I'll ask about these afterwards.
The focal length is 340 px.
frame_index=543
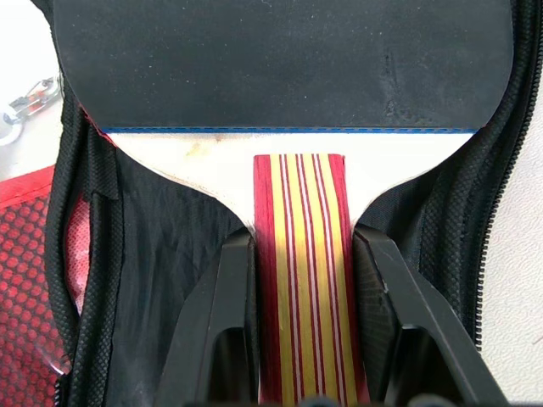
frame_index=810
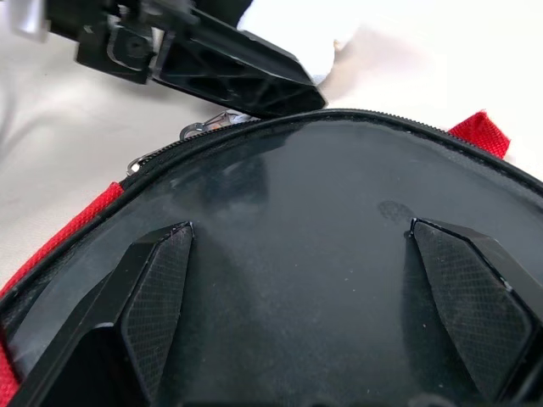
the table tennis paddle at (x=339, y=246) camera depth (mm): 101
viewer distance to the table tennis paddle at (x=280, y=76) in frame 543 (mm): 97
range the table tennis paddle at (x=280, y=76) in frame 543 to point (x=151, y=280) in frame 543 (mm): 81
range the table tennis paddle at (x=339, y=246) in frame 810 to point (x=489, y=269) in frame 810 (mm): 42
